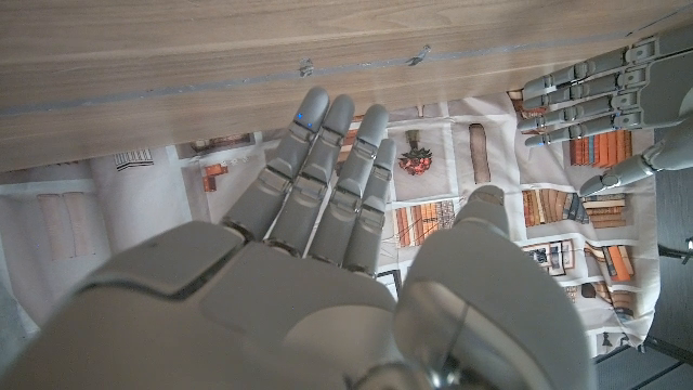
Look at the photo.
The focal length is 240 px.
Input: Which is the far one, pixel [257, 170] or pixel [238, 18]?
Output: Pixel [257, 170]
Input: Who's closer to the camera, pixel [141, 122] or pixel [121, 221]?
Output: Pixel [141, 122]
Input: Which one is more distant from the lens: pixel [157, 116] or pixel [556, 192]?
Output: Pixel [556, 192]
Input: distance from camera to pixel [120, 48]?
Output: 0.21 m
